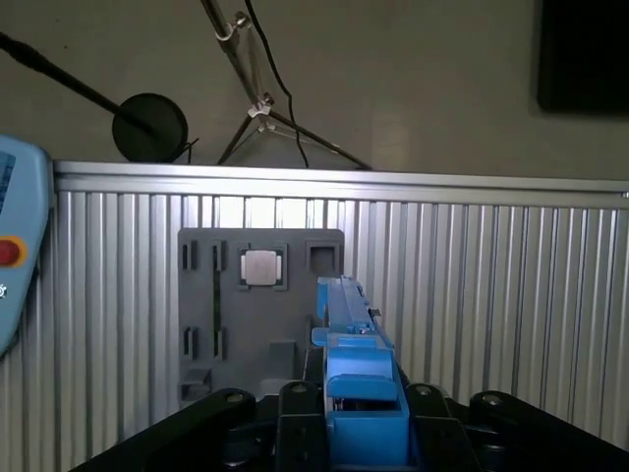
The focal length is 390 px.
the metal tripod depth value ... 21.5 inches
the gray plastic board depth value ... 19.1 inches
